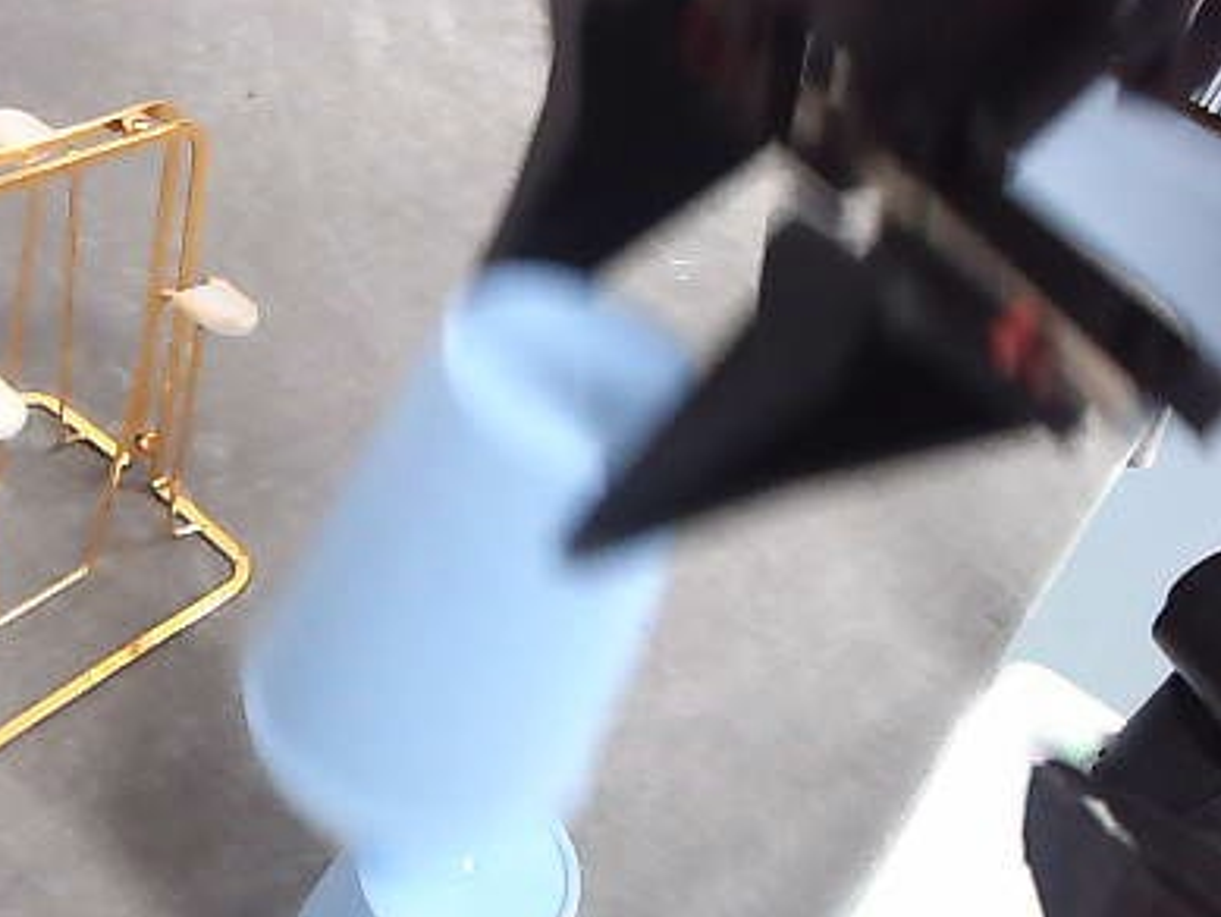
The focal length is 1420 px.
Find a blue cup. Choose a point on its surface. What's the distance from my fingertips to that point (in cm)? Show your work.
Where the fingertips would meet: pixel (509, 811), depth ≈ 12.3 cm
Blue cup: pixel (434, 670), depth ≈ 26.9 cm
Ahead = object depth - fingertip depth = 26.9 - 12.3 = 14.6 cm
Right of the fingertips ≈ -1.3 cm
Down from the fingertips ≈ 0.8 cm
Total distance = √(ahead² + right² + down²) = √(14.6² + (-1.3)² + 0.8²) = 14.7 cm
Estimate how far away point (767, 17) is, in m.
0.243
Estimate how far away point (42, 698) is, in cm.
49.5
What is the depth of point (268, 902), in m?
0.465
